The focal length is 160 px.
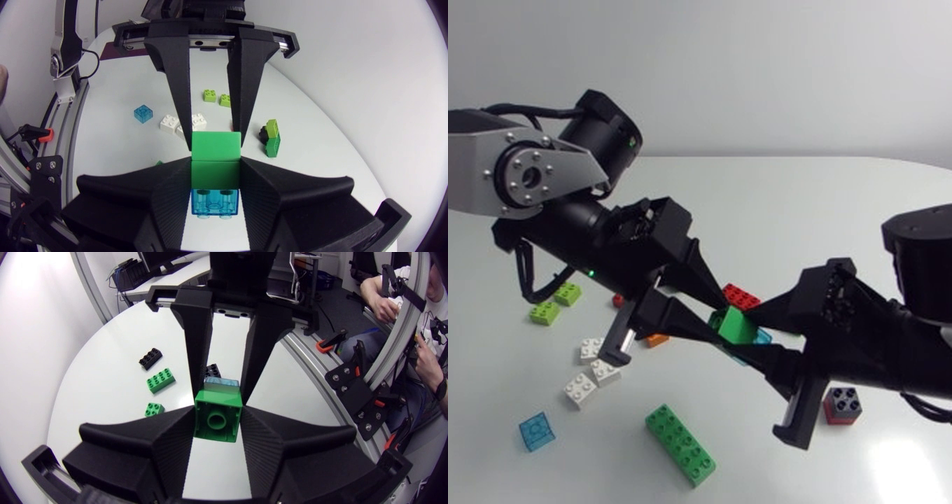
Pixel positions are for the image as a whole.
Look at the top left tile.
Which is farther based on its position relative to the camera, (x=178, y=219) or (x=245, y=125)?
(x=245, y=125)

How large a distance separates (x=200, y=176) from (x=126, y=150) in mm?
236

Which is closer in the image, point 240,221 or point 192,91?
point 240,221

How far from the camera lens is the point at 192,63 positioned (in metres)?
0.606

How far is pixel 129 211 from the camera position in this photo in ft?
0.106

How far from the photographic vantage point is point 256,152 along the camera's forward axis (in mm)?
345

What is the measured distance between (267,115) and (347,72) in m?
0.442

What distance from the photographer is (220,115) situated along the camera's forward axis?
411 mm

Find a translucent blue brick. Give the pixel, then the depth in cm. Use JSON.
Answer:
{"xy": [216, 203], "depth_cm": 9.2}

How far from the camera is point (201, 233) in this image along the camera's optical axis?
194 millimetres

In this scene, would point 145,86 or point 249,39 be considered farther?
point 145,86

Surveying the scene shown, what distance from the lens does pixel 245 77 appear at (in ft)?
0.337

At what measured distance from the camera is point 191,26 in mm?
103

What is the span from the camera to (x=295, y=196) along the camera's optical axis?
3.5 cm

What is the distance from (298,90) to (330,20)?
39.3cm

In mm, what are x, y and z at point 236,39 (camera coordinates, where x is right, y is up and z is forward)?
(14, 62, 113)

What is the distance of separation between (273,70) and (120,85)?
0.726 metres

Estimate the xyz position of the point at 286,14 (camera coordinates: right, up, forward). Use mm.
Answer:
(379, 572, 682)
